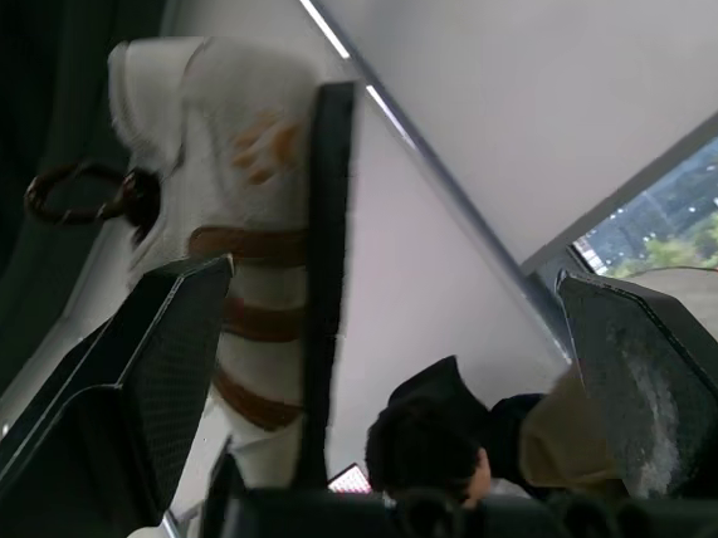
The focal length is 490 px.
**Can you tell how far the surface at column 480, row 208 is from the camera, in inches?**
42.2 in

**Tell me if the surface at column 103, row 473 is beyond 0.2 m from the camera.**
no

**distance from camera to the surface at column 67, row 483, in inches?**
2.4 in

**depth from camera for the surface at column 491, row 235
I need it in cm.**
107.8 cm

